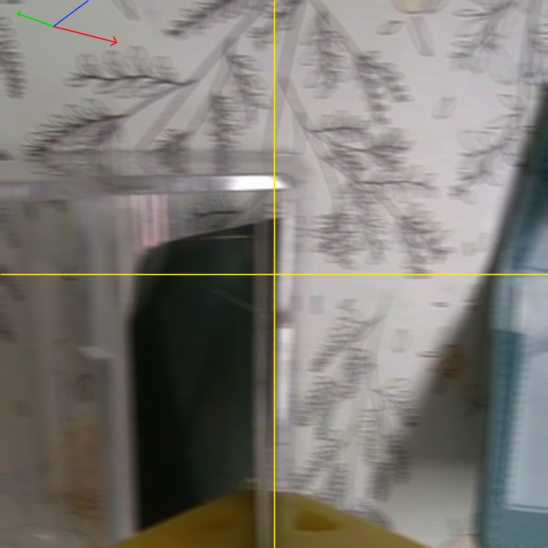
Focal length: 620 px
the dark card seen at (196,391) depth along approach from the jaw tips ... 4cm.
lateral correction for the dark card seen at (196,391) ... Left.
